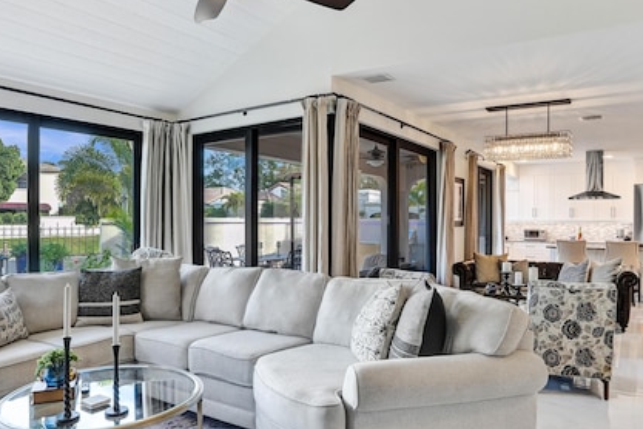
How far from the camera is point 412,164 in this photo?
20.4ft

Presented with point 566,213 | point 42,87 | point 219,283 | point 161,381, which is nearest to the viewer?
point 161,381

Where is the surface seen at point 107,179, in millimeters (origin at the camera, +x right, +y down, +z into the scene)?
(-2344, -378, 5433)

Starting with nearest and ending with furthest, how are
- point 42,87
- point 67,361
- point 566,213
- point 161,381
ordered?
point 67,361 → point 161,381 → point 42,87 → point 566,213

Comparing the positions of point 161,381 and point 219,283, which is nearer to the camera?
point 161,381

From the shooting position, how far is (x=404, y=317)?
250 cm

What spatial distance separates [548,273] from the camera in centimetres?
620

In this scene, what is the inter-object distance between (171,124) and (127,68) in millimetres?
1019

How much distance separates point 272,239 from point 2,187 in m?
2.54

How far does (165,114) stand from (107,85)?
37.9 inches

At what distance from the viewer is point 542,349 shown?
12.0ft

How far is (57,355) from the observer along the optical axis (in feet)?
7.89

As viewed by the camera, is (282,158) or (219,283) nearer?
(219,283)

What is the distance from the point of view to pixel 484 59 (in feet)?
13.1

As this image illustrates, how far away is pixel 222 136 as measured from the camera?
557 centimetres

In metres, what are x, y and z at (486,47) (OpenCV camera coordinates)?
(1.27, -1.28, 3.74)

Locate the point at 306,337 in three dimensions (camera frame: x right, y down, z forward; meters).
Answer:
(-0.10, 0.85, 3.38)

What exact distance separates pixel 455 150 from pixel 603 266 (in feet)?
8.25

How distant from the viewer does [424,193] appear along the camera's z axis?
6.52 m

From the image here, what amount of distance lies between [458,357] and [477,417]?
0.28 metres

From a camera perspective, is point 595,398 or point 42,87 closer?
point 595,398

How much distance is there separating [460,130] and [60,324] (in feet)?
18.3

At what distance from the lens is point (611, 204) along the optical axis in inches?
378
